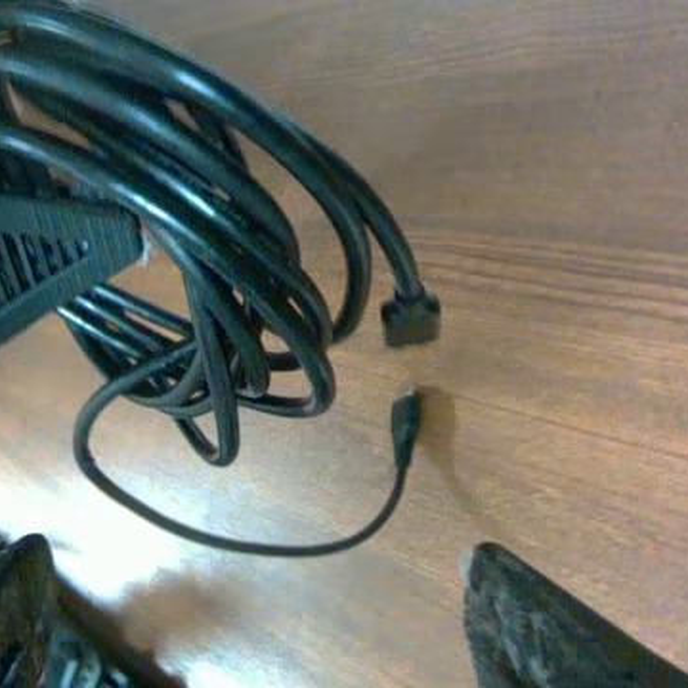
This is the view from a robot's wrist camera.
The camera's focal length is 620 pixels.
How far away is the black plug near column 406, row 411 from the hand's fingertips, in inches? Just the number.
=> 12.2
